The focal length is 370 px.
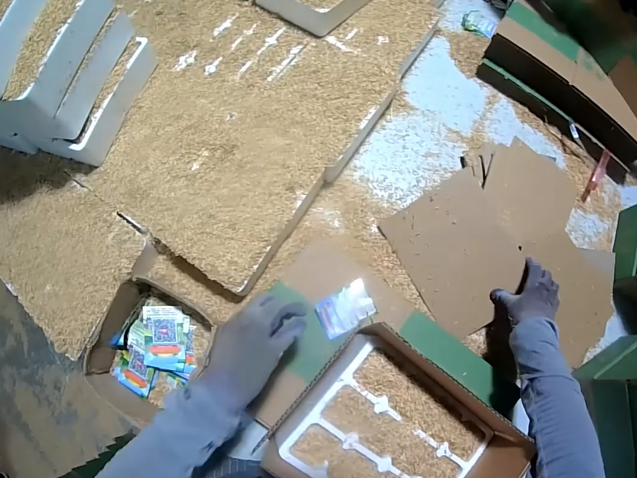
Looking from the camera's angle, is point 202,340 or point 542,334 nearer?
point 542,334

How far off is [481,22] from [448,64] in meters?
0.194

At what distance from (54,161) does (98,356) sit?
0.380 meters

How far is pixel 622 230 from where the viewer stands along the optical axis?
1.965ft

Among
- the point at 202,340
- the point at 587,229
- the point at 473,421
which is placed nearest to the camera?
the point at 473,421

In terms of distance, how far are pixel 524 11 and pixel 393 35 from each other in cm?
33.2

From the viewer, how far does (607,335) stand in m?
0.580

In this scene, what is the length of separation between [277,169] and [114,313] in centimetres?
32.7

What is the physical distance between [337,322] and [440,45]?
0.646m

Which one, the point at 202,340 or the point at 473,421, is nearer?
the point at 473,421

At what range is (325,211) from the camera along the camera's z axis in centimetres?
62.7

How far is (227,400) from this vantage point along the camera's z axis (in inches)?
13.07

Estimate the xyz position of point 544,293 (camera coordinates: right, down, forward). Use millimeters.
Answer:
(335, 80, 472)

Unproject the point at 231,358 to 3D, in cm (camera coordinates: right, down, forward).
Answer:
(-8.8, 11.9, 35.3)

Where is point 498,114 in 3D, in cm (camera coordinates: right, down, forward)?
(38.0, -26.7, 69.3)

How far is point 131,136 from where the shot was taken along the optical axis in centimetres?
57.5

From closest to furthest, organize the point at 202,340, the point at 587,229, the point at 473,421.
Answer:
1. the point at 473,421
2. the point at 202,340
3. the point at 587,229

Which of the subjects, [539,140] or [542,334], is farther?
[539,140]

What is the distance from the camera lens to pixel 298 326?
1.360ft

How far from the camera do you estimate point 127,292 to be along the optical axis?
18.51 inches

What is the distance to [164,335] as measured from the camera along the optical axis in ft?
1.615

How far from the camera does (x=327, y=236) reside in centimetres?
61.0

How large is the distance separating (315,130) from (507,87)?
466 millimetres
